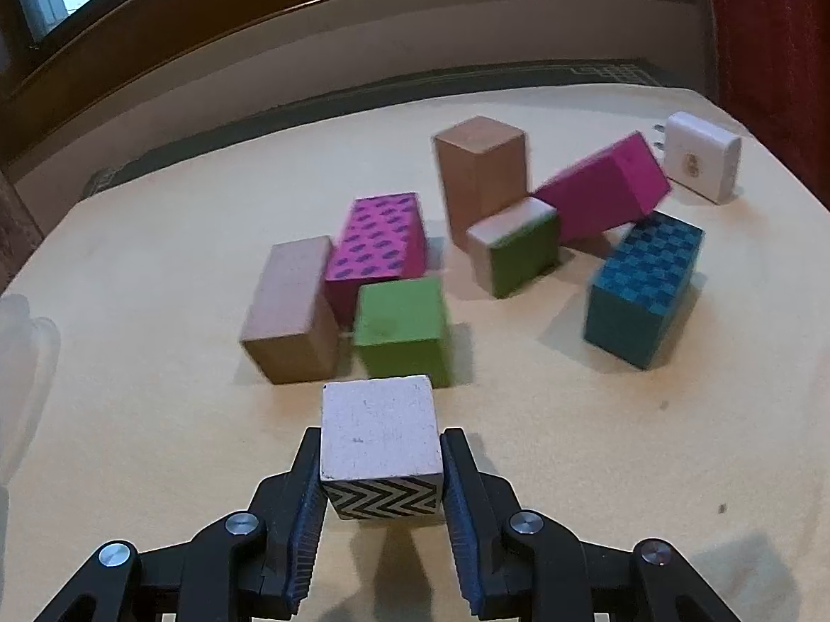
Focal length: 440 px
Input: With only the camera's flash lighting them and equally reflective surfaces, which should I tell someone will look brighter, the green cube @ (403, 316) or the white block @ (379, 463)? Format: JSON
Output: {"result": "the white block"}
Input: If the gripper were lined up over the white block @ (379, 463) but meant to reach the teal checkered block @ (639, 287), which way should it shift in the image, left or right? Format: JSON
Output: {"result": "right"}
